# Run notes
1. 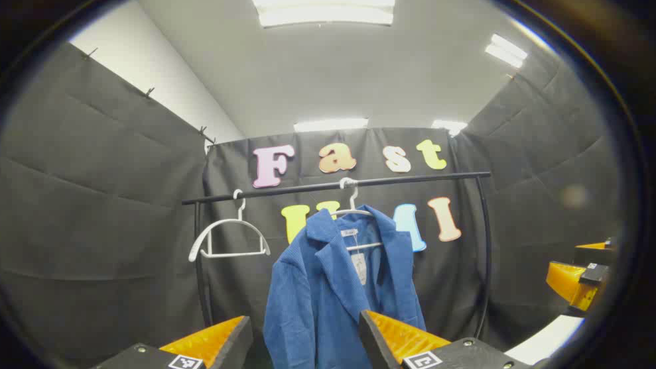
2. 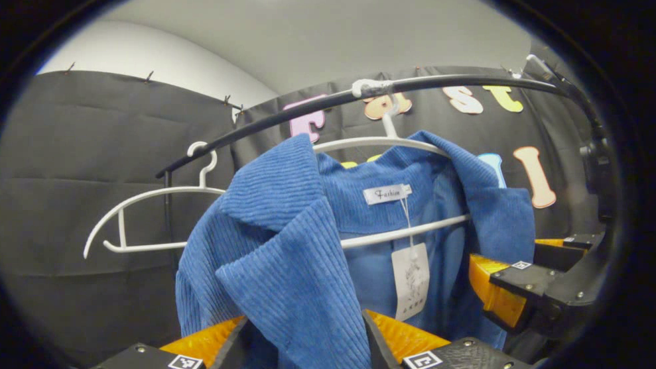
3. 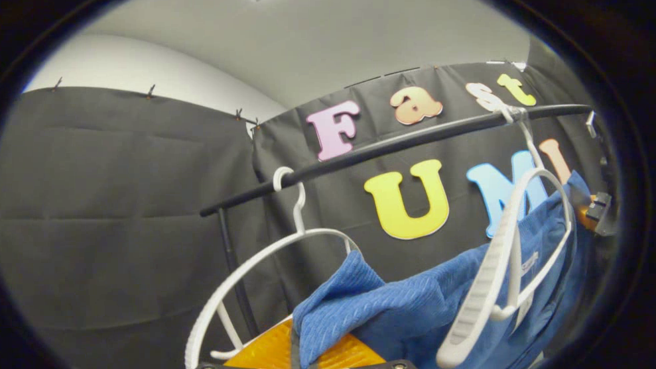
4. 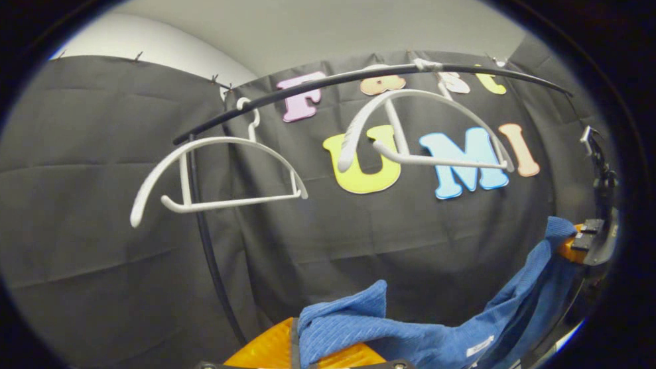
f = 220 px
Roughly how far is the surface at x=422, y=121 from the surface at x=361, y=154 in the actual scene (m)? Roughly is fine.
The actual distance between the surface at x=422, y=121 and the surface at x=361, y=154 is close to 0.4 meters.
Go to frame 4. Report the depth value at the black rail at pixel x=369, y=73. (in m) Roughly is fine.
The black rail at pixel x=369, y=73 sits 0.3 meters from the camera.
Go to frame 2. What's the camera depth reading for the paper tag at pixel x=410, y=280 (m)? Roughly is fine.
The paper tag at pixel x=410, y=280 lies at roughly 0.2 meters from the camera.
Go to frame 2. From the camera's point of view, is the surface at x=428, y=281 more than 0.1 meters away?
Yes
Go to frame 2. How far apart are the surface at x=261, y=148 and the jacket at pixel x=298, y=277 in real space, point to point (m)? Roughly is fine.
The surface at x=261, y=148 and the jacket at pixel x=298, y=277 are 1.1 meters apart.
